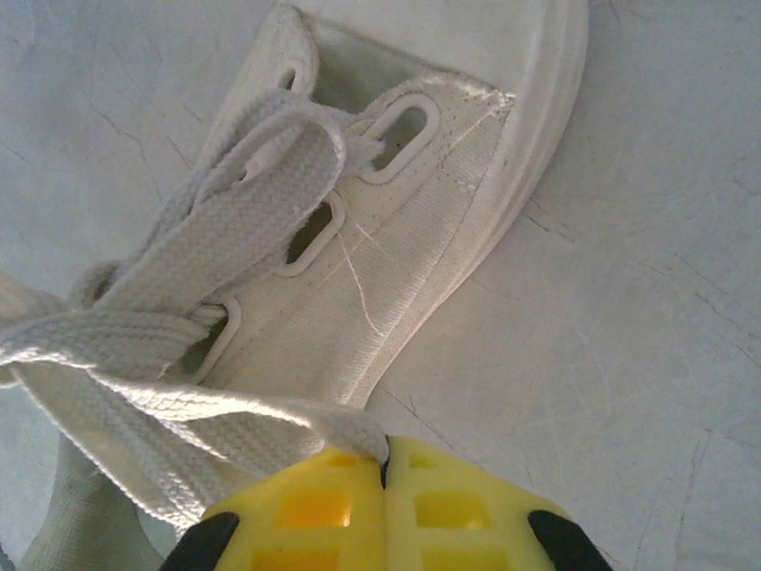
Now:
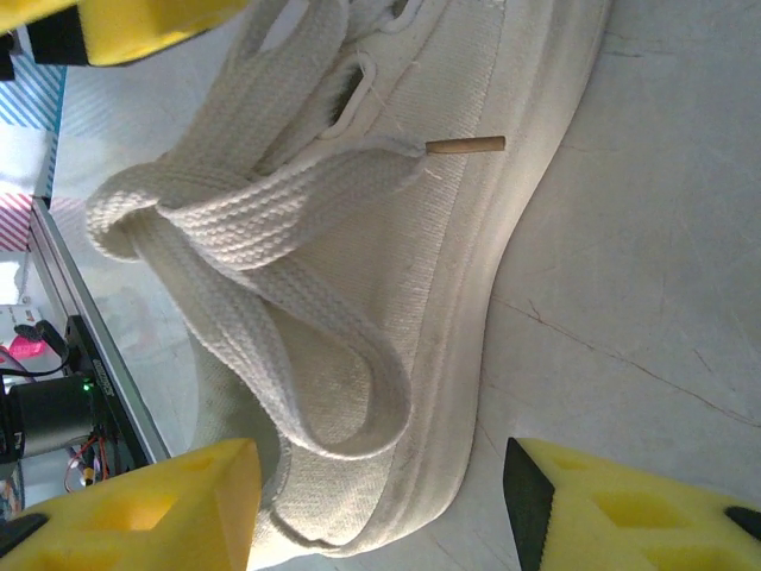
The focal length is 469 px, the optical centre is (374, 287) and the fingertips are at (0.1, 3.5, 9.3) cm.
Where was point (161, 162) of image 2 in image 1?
[93, 311]
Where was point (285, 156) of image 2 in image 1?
[237, 290]
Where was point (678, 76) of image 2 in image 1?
[570, 261]
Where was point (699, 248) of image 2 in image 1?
[549, 397]
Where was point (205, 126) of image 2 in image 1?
[155, 269]
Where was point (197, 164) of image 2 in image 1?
[138, 311]
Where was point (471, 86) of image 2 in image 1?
[429, 256]
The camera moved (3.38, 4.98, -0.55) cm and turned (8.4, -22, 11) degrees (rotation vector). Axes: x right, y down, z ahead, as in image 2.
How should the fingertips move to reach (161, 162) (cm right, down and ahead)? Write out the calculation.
Same point in image 1: (93, 311)
Lens distortion: small
Without the rotation = (93, 311) rotated by (-8.4, 22, -11) degrees = (310, 405)
Disparity in y = 405 − 162 = 243 px
Pixels from centre = 405 − 287 = 118 px
Depth = (focal length × move down − pixels from centre × move ahead) / disparity = (469 × 4.98 − 118 × (-0.55)) / 243 = (2335.62 − (-64.9)) / 243 = 2400.52 / 243 = 9.9 cm
Right of the camera = (x − centre x) × depth / focal length = (161 − 374) × 9.9 / 469 = -4.5 cm
Down from the camera = (y − centre y) × depth / focal length = (162 − 287) × 9.9 / 469 = -2.6 cm
From the fingertips = (right, down, depth) − fingertips = (-4.5, -2.6, 9.9) − (0.1, 3.5, 9.3) = (-4.6, -6.1, 0.6) cm
Would the fingertips close on that exact spot? no
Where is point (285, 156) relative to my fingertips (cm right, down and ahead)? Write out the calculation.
Same point in image 1: (237, 290)
Lens distortion: small
Without the rotation = (237, 290) rotated by (-8.4, 22, -11) degrees = (429, 367)
Disparity in y = 367 − 156 = 211 px
Pixels from centre = 367 − 287 = 80 px
Depth = (focal length × move down − pixels from centre × move ahead) / disparity = (469 × 4.98 − 80 × (-0.55)) / 211 = (2335.62 − (-44)) / 211 = 2379.62 / 211 = 11.3 cm
Right of the camera = (x − centre x) × depth / focal length = (285 − 374) × 11.3 / 469 = -2.1 cm
Down from the camera = (y − centre y) × depth / focal length = (156 − 287) × 11.3 / 469 = -3.2 cm
From the fingertips = (right, down, depth) − fingertips = (-2.1, -3.2, 11.3) − (0.1, 3.5, 9.3) = (-2.2, -6.7, 2.0) cm
Would the fingertips close on that exact spot? no
